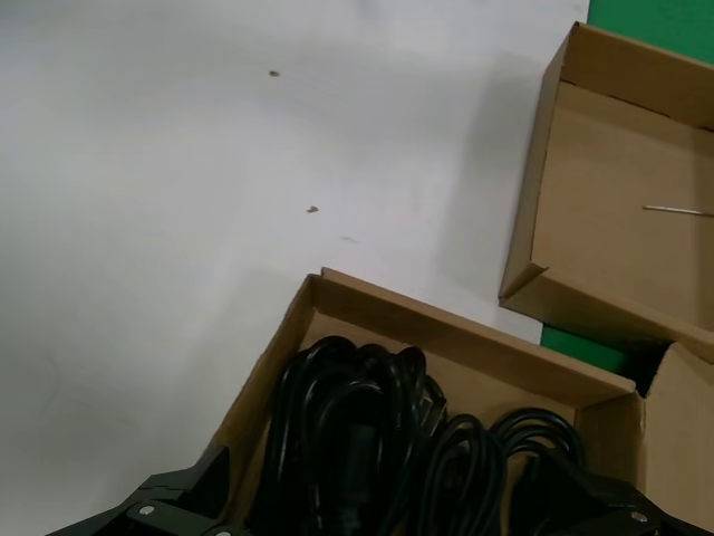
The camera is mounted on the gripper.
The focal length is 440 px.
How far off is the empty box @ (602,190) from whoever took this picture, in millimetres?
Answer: approximately 348 mm
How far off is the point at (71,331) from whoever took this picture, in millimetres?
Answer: approximately 261 mm
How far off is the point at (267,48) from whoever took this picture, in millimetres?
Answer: approximately 376 mm
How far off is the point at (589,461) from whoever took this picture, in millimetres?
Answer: approximately 242 mm
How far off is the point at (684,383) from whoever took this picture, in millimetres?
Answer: approximately 239 mm
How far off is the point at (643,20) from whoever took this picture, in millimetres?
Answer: approximately 446 mm
